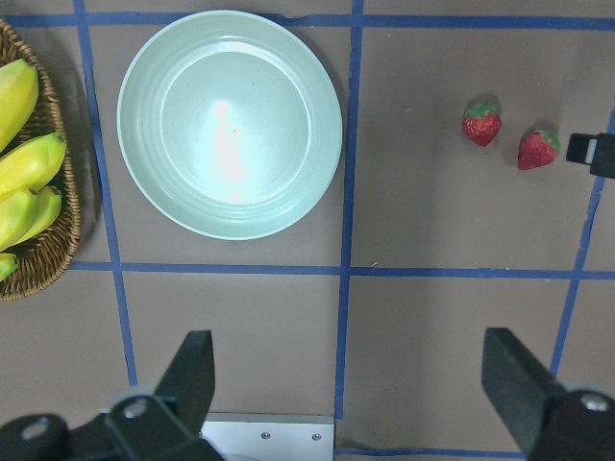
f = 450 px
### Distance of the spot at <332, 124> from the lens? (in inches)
15.6 inches

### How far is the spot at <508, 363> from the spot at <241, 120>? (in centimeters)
33.9 centimeters

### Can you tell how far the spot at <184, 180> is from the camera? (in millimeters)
427 millimeters

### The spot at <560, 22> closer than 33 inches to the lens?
yep

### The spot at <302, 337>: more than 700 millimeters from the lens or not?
nope

